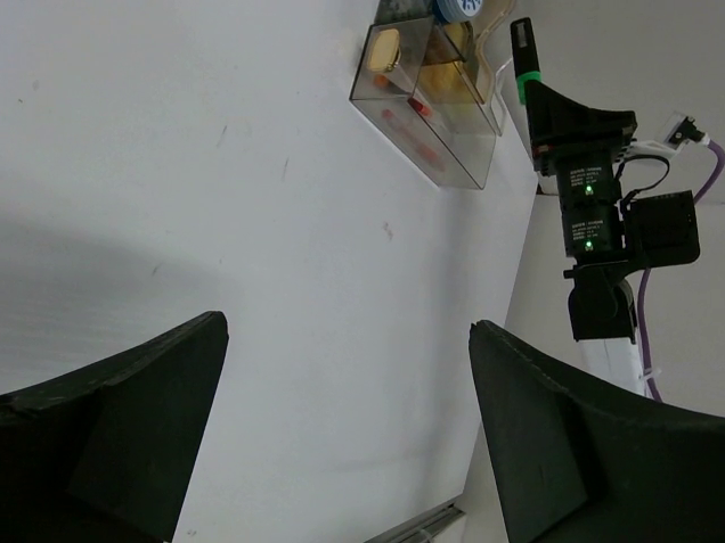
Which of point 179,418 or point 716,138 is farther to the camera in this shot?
point 716,138

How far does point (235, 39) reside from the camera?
306 mm

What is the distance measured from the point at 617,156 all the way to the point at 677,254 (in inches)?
4.73

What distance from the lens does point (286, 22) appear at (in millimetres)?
341

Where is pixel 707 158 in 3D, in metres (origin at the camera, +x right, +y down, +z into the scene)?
(0.576, -0.188, 0.739)

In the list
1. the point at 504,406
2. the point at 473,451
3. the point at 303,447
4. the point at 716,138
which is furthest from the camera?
the point at 473,451

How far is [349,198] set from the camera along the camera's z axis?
441 millimetres

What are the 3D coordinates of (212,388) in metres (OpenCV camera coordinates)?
(-0.047, 0.037, 0.139)

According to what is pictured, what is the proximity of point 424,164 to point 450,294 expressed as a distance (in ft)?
0.780

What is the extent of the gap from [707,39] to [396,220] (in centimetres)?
42.4

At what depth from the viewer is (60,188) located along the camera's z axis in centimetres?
23.3

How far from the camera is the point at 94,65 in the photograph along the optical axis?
23.7cm

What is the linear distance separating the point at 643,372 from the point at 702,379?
47.6cm

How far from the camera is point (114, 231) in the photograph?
26.0cm

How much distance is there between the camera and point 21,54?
212mm

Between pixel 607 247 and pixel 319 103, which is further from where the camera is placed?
pixel 607 247

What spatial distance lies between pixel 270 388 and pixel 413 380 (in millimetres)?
285

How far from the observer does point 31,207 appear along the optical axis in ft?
0.735

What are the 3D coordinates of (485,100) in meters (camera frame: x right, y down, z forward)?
(0.141, -0.196, 0.513)

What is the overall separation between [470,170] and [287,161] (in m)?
0.295

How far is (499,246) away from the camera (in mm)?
848

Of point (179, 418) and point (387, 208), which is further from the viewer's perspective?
point (387, 208)

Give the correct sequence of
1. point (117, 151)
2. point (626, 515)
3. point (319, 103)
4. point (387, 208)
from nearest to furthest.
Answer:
point (626, 515) → point (117, 151) → point (319, 103) → point (387, 208)
